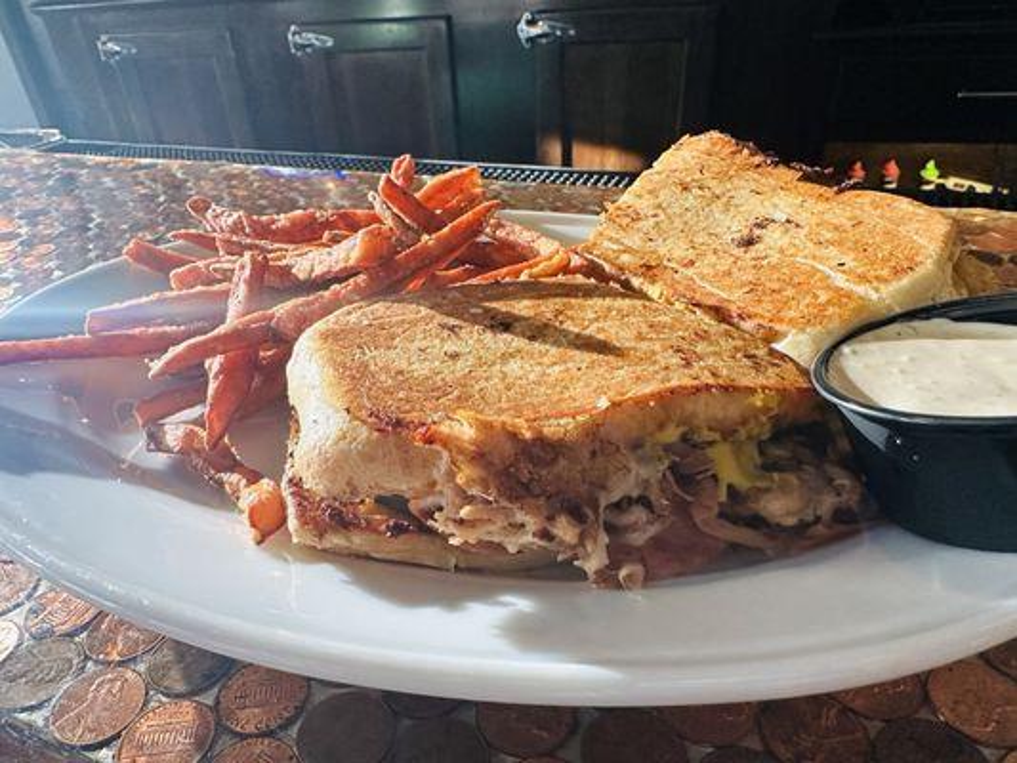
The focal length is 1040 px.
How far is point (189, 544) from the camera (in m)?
0.224
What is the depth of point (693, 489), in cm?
22.1
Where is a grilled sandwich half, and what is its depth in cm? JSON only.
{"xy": [554, 435], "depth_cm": 21.0}
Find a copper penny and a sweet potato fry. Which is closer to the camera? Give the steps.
Copper penny: at (712, 721), depth: about 20.6 cm
Sweet potato fry: at (329, 298), depth: about 26.9 cm
Compare the depths: 20.6 < 26.9
Closer: copper penny
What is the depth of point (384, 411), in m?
0.218
